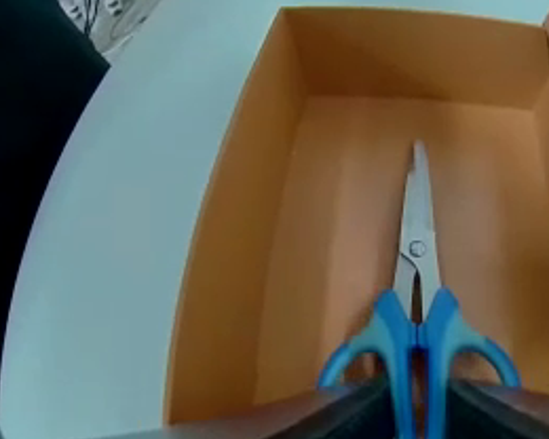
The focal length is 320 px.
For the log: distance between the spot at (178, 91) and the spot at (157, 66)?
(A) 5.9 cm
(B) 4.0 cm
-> B
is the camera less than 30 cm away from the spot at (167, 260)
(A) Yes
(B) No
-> A
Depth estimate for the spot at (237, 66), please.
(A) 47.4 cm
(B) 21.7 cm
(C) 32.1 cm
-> B
